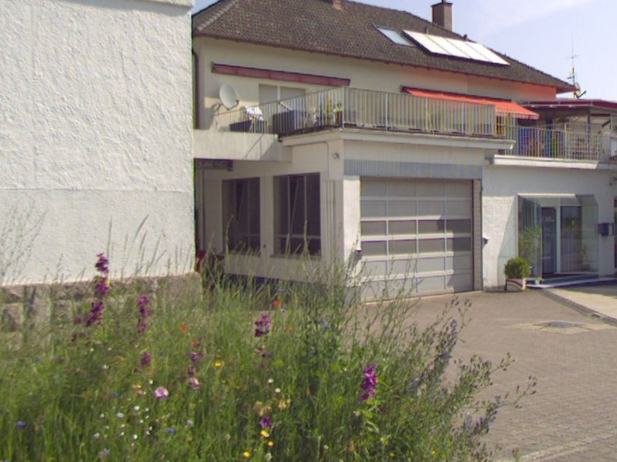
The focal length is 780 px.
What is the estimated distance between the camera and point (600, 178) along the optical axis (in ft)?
81.1

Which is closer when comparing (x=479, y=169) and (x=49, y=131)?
(x=49, y=131)

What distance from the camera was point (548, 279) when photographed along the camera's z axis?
2229 cm

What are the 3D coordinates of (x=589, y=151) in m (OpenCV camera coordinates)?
(10.08, -2.73, 27.34)

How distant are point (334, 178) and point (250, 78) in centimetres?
737

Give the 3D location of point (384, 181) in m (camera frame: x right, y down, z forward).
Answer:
(1.93, -1.19, 19.59)

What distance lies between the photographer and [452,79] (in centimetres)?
2986

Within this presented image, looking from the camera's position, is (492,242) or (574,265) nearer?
(492,242)

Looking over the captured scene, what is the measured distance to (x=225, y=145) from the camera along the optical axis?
62.7 feet

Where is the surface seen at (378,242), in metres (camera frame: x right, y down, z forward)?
(1.80, 0.27, 19.57)

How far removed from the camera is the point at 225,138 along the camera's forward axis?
1912 centimetres

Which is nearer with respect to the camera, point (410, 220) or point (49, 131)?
point (49, 131)

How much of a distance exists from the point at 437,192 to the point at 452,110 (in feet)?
7.02

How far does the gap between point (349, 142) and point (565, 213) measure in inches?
385

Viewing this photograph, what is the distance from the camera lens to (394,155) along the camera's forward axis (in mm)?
19357

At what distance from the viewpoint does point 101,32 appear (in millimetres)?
7369

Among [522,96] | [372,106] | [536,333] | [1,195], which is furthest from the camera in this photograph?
[522,96]

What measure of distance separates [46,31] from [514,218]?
17263mm

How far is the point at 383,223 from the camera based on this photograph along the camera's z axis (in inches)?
772

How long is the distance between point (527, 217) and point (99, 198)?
60.6ft

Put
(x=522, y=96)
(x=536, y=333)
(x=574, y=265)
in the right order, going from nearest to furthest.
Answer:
(x=536, y=333)
(x=574, y=265)
(x=522, y=96)

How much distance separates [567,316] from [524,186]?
24.0 ft

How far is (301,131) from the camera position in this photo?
19.3m
